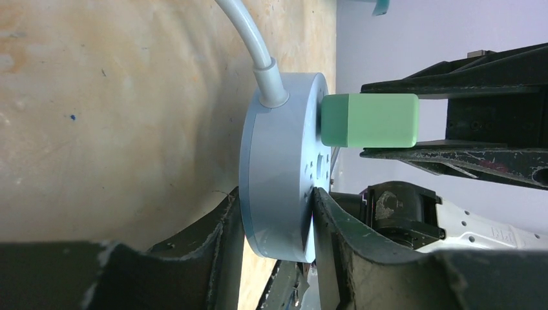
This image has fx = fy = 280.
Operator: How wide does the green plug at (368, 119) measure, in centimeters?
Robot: 2.6 cm
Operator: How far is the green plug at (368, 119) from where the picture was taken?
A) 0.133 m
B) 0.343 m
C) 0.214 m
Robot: A) 0.133 m
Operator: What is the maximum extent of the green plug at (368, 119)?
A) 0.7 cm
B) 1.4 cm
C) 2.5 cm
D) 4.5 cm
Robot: D) 4.5 cm
